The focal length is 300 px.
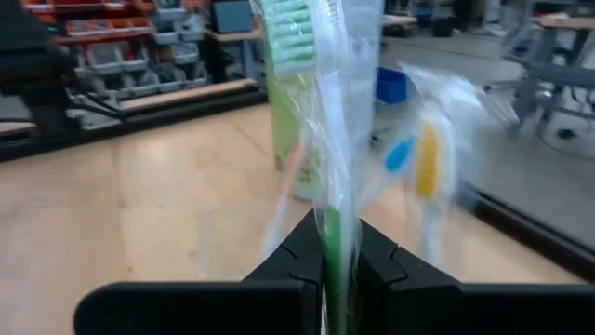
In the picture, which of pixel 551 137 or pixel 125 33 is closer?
pixel 125 33

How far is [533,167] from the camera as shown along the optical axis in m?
1.91

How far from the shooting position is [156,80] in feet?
6.46

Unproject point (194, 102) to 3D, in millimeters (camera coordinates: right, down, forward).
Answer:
(-192, -121, 551)

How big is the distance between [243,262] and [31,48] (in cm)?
39.5

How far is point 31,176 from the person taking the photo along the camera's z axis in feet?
1.25

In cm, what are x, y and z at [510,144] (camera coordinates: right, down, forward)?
(155.4, -17.8, 218.5)

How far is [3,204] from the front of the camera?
33.0 centimetres

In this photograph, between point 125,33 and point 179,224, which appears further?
point 125,33

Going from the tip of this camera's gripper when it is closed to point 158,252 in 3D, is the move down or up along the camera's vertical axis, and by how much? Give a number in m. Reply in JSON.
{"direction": "down", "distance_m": 0.055}

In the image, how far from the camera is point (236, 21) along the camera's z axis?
1.97 m

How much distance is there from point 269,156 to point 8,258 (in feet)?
0.91

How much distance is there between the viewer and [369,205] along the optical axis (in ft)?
0.99

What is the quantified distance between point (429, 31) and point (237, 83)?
552.6cm

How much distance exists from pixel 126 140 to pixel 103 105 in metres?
0.08

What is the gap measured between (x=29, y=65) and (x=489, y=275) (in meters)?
0.56

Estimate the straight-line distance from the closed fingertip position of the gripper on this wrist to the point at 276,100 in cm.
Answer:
19.1

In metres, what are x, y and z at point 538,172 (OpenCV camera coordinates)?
(1.506, 0.023, 1.868)

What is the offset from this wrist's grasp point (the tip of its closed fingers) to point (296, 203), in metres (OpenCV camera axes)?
(-0.014, 0.018, 0.210)

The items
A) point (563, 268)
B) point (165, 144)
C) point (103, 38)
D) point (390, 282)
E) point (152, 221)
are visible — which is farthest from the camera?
point (103, 38)

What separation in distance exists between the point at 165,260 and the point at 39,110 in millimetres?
339

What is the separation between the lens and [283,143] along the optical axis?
0.30 m

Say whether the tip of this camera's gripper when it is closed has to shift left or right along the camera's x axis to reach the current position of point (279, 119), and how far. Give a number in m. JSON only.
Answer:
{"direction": "left", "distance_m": 0.029}

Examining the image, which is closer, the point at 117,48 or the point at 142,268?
the point at 142,268

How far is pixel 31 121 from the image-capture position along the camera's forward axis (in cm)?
42.6

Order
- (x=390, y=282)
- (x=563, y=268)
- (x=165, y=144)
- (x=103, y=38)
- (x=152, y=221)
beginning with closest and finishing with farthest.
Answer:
(x=390, y=282)
(x=563, y=268)
(x=152, y=221)
(x=165, y=144)
(x=103, y=38)

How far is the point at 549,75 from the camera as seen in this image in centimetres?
205.1
